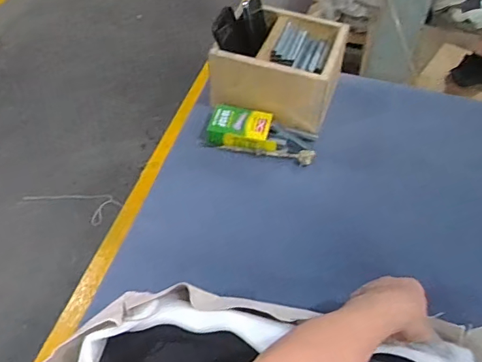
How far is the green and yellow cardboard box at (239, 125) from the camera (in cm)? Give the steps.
Endpoints: (208, 123), (268, 134)
Physical size ≈ 11.6 cm
Apparent size = √((268 − 208)² + (134 − 123)²) = 61 px
Focal length ≈ 480 px
Distance from the camera = focal length × physical size / apparent size = 480 × 11.6 / 61 = 91.3 cm
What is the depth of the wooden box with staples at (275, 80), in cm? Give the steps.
Endpoints: (209, 51), (337, 82)
Physical size ≈ 25.9 cm
Apparent size = √((337 − 209)² + (82 − 51)²) = 132 px
Distance from the camera = focal length × physical size / apparent size = 480 × 25.9 / 132 = 94.2 cm
